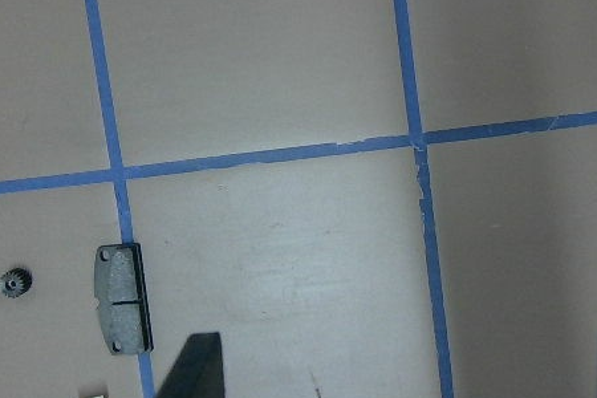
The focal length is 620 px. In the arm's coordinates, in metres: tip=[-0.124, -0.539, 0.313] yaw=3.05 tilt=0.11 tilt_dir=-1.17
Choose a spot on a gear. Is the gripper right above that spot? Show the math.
Gear: at (15, 281)
Going straight down, the gripper lands at: (399, 188)
Error right in the picture: about -0.309 m
Error up in the picture: about -0.071 m
Picture right, in the arm's axes = (cos(yaw), sin(yaw)) = (cos(3.05), sin(3.05)) = (-0.996, 0.091)
Picture up, in the arm's axes = (-sin(yaw), cos(yaw)) = (-0.091, -0.996)
Move = error right * picture right + error up * picture up = -0.309 * (-0.996, 0.091) + (-0.071) * (-0.091, -0.996) = (0.314, 0.043) m
New position = tip + move = (-0.124, -0.539) + (0.314, 0.043) = (0.190, -0.496) m
Length of the move = sqrt(0.314^2 + 0.043^2) = 0.317 m
Lined up (within 0.02 m)? 0.317 >= 0.02, so no
